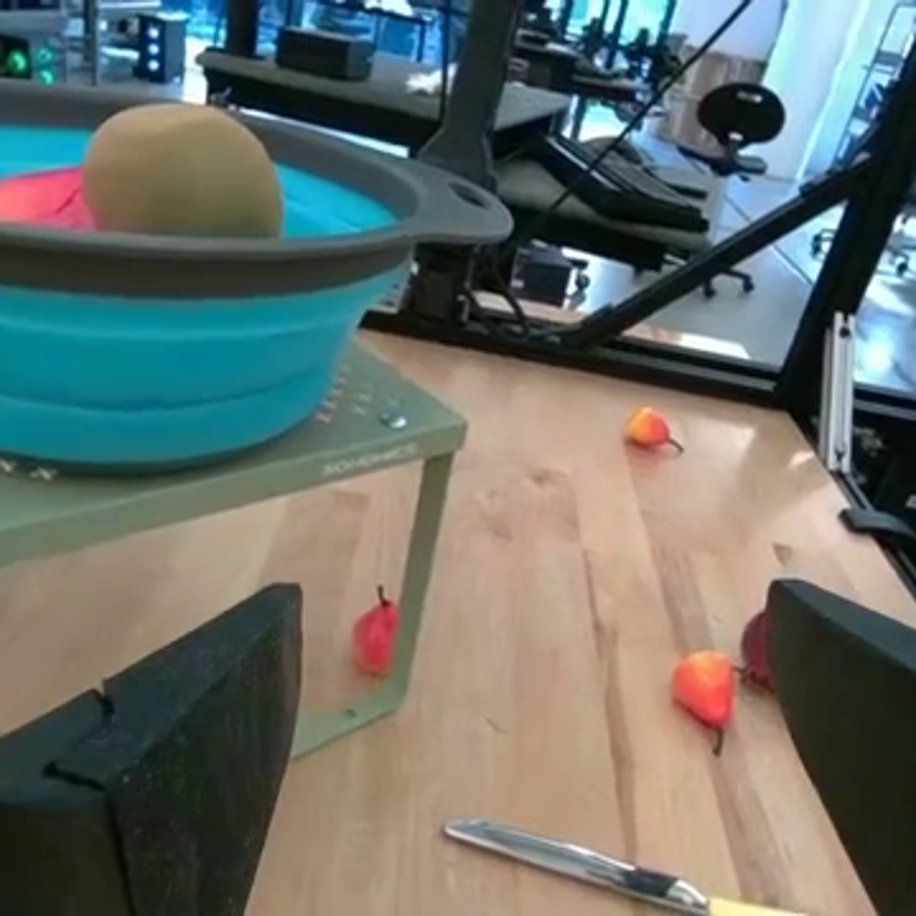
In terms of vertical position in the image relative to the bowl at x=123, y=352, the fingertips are further down.
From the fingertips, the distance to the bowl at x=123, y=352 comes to 0.13 m.
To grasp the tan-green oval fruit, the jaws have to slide left.
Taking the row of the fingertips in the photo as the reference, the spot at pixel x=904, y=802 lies below it.
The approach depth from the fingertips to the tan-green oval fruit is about 0.13 m.
